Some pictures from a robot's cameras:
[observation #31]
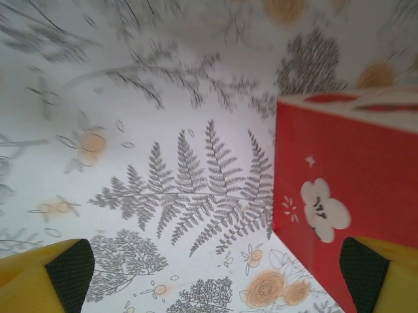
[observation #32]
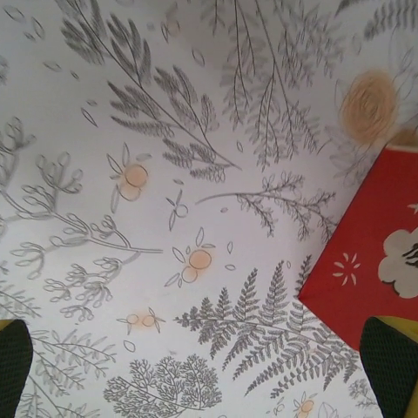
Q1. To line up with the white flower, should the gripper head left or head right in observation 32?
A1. Right

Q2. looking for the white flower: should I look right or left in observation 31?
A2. Right

